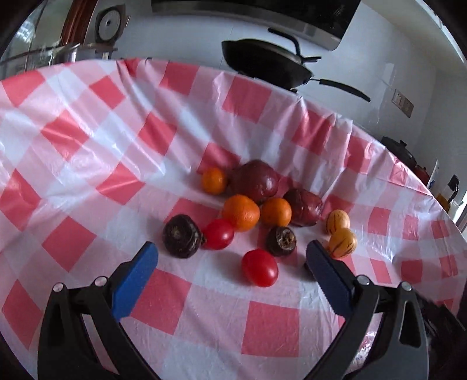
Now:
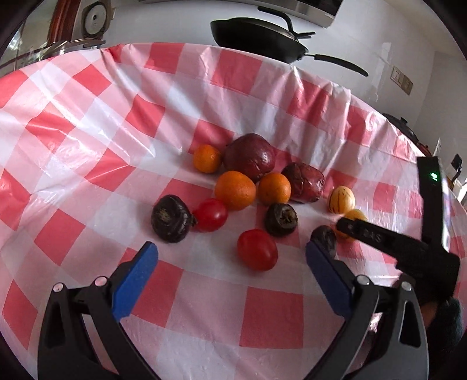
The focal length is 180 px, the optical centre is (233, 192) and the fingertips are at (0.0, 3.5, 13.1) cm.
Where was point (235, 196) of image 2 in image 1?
[241, 218]
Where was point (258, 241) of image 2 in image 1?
[261, 260]
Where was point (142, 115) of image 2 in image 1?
[155, 132]
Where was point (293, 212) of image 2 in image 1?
[293, 235]
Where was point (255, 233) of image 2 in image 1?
[258, 253]
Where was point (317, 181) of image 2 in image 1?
[316, 206]
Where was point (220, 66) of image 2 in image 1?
[232, 93]
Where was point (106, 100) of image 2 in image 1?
[121, 114]
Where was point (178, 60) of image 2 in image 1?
[192, 83]
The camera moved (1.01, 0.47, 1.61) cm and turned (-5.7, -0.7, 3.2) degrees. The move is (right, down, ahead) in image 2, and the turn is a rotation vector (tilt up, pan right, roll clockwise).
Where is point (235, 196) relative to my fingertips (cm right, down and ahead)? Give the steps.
Same point in image 1: (241, 218)
Lens distortion: small
With the camera's turn undone = (241, 218) rotated by (5.7, 0.7, -3.2) degrees = (244, 199)
Parallax in x = 244 - 235 = 9 px, too small to triangulate
Depth by eye ~ 18.1 cm
Right of the camera = (x - centre x) * depth / focal length = (235 - 233) * 18.1 / 180 = 0.2 cm
Down from the camera = (y - centre y) * depth / focal length = (196 - 192) * 18.1 / 180 = 0.4 cm
Offset = (right, down, depth) - fingertips = (0.2, 0.4, 18.1) - (0.0, 3.5, 13.1) = (0.2, -3.1, 5.0) cm
Between the fingers? no
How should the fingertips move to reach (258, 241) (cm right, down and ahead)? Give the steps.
Same point in image 1: (261, 260)
Lens distortion: small
With the camera's turn undone = (261, 260) rotated by (5.7, 0.7, -3.2) degrees = (266, 239)
Parallax in x = 266 - 258 = 8 px, too small to triangulate
Depth by eye ~ 14.6 cm
Right of the camera = (x - centre x) * depth / focal length = (258 - 233) * 14.6 / 180 = 2.0 cm
Down from the camera = (y - centre y) * depth / focal length = (241 - 192) * 14.6 / 180 = 4.0 cm
Offset = (right, down, depth) - fingertips = (2.0, 4.0, 14.6) - (0.0, 3.5, 13.1) = (2.0, 0.5, 1.5) cm
Between the fingers? maybe
